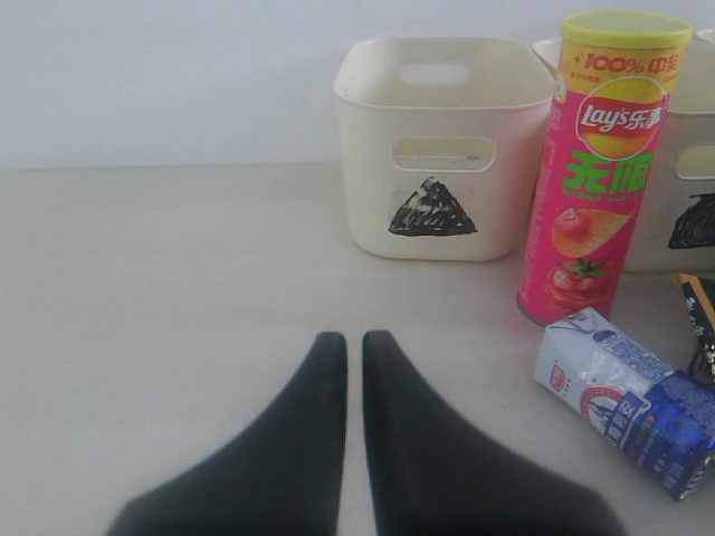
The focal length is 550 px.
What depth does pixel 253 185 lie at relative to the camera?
2.141 feet

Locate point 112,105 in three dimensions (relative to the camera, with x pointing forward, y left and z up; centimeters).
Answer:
(66.4, 29.1, 16.5)

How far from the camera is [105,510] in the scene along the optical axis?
0.990 feet

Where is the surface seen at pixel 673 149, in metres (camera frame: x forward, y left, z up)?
(0.428, -0.245, 0.073)

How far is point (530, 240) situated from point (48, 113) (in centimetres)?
58.1

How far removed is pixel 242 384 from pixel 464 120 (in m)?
0.248

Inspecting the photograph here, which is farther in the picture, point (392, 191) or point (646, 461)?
point (392, 191)

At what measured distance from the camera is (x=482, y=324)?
0.425 m

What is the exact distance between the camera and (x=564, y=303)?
40.2cm

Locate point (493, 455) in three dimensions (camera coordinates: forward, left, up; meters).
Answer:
(0.068, -0.017, -0.026)

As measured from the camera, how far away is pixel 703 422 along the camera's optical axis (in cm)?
26.8

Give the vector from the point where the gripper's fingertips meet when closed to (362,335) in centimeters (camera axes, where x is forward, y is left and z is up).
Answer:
(-0.9, 0.0, 1.3)

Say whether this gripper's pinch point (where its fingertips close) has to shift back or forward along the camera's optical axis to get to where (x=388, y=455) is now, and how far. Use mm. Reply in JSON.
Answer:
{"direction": "back", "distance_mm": 51}

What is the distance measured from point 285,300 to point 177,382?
0.111 m

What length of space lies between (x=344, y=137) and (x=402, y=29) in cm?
24.6

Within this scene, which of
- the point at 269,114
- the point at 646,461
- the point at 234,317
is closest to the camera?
the point at 646,461

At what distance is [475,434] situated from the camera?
0.073 meters

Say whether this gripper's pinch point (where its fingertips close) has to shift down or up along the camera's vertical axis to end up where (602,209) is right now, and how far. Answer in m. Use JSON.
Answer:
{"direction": "up", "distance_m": 0.054}

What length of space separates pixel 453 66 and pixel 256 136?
253 mm

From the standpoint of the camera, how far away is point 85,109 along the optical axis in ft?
2.185

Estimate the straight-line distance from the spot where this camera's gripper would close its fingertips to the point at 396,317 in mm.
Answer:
317

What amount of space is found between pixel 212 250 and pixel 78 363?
16.4 centimetres

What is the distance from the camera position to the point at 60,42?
0.624m

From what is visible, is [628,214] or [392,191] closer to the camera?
[628,214]

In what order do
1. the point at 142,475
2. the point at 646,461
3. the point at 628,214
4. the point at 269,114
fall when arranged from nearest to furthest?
1. the point at 646,461
2. the point at 142,475
3. the point at 628,214
4. the point at 269,114

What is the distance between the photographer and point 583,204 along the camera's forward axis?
1.185 feet

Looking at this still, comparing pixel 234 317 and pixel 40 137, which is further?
pixel 40 137
